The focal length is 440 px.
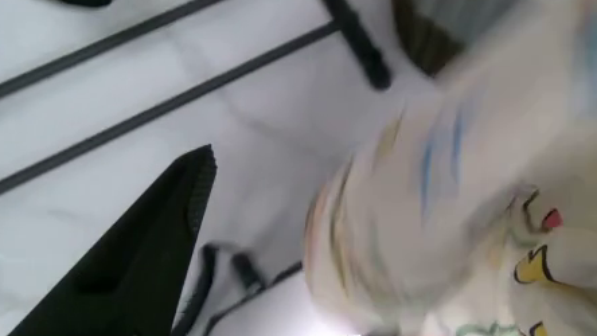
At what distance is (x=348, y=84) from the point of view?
0.733 meters

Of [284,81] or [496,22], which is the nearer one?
[496,22]

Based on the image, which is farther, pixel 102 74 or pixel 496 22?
pixel 102 74

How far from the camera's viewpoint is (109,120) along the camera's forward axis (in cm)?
71.4

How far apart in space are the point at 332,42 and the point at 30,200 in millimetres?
531

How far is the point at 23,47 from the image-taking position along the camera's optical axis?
2.428ft

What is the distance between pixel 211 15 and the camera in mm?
756

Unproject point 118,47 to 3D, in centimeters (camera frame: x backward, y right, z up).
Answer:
(-74.1, -28.9, 19.6)

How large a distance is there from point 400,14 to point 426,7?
0.352 ft

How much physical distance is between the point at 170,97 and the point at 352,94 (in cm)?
29.7

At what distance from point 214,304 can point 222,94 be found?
1.075 ft

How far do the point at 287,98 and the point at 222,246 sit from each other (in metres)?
0.258

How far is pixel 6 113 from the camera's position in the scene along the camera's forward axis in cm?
71.6

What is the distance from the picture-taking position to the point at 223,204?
689mm

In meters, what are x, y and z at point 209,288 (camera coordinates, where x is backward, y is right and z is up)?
(-0.661, -0.130, -0.179)

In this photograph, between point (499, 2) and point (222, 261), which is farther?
point (222, 261)

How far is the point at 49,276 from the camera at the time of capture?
2.183 ft

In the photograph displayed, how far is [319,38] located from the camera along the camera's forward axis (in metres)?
0.748

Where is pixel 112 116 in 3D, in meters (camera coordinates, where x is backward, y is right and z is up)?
(-0.716, -0.289, 0.081)

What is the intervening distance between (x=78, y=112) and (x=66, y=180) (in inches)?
4.32

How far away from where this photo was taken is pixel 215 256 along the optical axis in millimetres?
671
